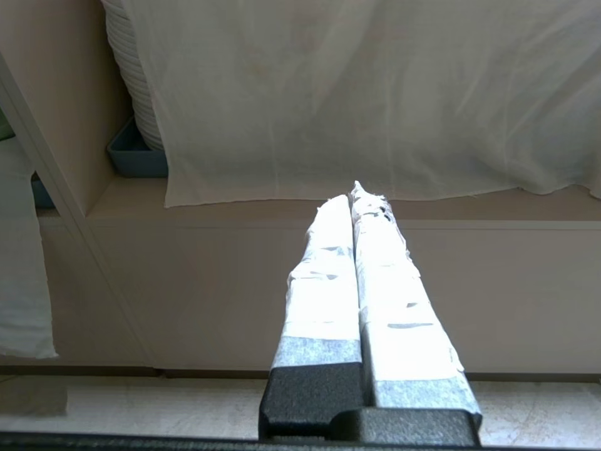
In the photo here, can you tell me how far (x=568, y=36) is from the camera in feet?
1.349

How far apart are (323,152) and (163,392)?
540mm

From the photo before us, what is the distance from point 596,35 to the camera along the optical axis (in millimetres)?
409

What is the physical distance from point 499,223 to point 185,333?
1.581 feet

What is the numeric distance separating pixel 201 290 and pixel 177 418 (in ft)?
0.959

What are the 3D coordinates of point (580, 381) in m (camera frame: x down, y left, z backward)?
(0.277, -0.499, -0.688)

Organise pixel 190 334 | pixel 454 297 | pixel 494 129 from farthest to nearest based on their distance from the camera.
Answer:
pixel 190 334, pixel 454 297, pixel 494 129

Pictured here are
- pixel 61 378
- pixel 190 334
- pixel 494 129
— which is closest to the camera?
pixel 494 129

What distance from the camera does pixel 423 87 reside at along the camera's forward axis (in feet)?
1.465

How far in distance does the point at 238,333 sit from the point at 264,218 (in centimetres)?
23.4

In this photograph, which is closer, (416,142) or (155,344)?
(416,142)

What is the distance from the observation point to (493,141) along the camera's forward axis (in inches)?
18.56

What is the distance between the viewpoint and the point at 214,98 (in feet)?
1.549

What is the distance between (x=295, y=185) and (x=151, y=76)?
20.7 centimetres

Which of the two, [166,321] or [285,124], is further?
[166,321]

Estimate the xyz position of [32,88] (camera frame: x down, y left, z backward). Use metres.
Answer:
(-0.136, 0.267, -0.410)

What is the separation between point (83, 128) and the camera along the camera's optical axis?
0.488 m

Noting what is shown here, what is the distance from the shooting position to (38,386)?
771mm

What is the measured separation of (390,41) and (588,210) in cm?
31.2

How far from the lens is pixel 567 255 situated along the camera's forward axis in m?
0.493

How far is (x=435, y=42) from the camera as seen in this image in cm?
42.2

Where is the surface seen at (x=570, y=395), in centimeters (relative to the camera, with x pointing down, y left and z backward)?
(29.7, -47.1, -67.4)
